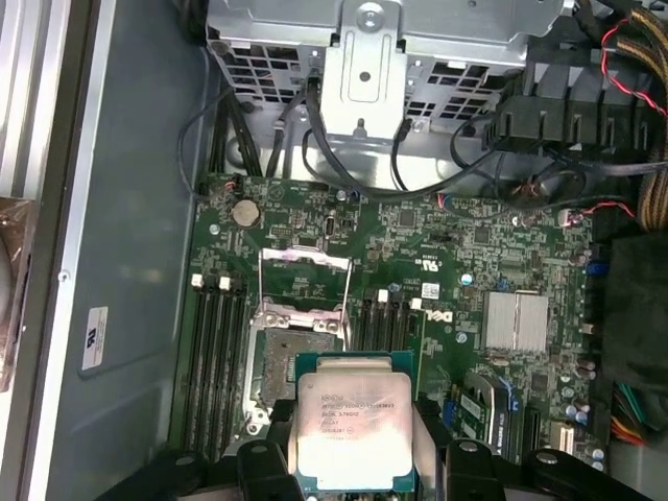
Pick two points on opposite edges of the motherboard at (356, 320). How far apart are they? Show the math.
Physical size ~ 30.3 cm
Edge pixels: (181, 316), (582, 326)
Size in pixels = sqrt((582 - 181)**2 + (326 - 316)**2) = 401 px
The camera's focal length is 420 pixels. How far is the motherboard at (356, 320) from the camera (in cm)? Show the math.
Distance = focal length * physical size / size in pixels = 420 * 30.3 / 401 = 31.7 cm
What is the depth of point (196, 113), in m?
0.31
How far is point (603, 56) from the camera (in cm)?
23.7
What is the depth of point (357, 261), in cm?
31.5
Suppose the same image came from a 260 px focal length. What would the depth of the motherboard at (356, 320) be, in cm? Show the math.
Distance = focal length * physical size / size in pixels = 260 * 30.3 / 401 = 19.6 cm
